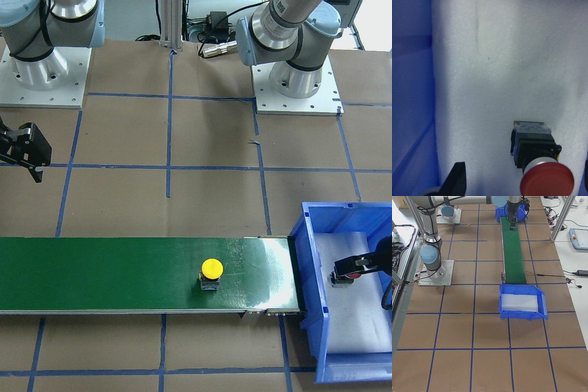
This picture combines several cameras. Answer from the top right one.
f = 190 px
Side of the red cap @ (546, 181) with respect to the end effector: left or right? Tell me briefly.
With the gripper as reference, the red cap @ (546, 181) sits to the right.
